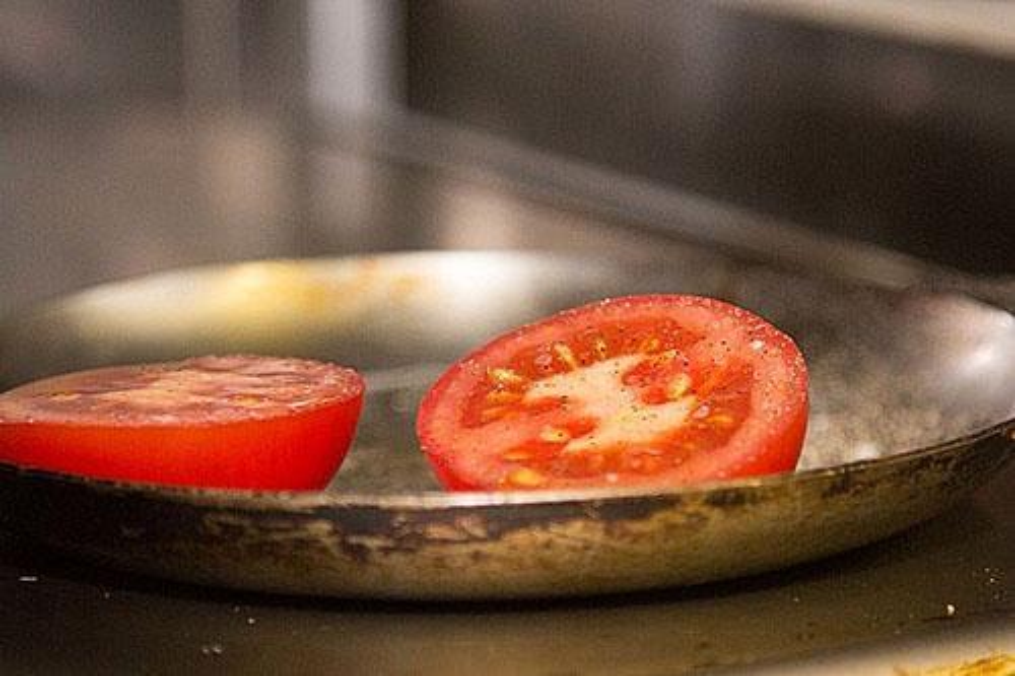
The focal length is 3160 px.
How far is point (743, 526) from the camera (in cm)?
50.9
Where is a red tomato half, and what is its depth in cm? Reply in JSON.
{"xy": [620, 400], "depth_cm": 54.9}
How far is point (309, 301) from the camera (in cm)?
69.4
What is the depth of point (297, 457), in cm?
54.9
